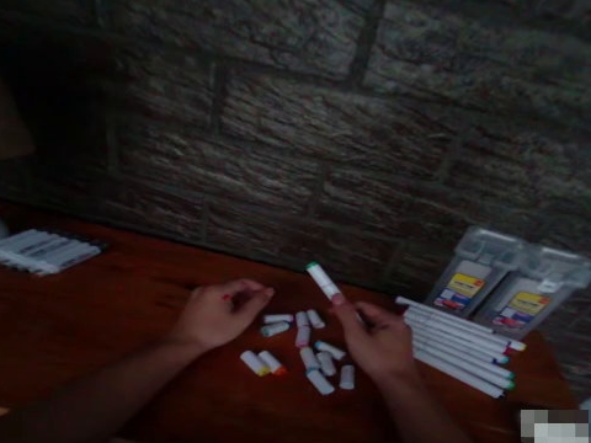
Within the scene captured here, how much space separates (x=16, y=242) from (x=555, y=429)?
0.699 m

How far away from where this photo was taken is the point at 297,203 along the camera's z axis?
0.593 meters

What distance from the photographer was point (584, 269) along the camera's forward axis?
459 mm

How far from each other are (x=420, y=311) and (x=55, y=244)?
512 mm

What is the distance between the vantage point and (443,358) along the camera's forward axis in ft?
1.425

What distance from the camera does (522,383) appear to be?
1.343ft

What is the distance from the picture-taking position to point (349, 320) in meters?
0.376

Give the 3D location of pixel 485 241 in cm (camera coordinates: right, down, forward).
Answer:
(23.7, 3.4, 48.8)

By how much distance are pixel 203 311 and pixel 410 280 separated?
352 mm

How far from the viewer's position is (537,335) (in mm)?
533

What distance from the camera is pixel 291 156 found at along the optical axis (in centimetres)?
56.8

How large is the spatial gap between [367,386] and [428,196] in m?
0.335

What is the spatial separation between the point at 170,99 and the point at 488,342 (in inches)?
22.98

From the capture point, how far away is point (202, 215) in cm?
63.7

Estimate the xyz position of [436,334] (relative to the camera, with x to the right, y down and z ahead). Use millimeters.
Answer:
(186, 193, 476)

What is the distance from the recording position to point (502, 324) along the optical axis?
50.0 cm

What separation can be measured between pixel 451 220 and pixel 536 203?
0.338 ft

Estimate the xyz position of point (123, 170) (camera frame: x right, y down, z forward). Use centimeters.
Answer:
(-25.1, -9.3, 63.4)
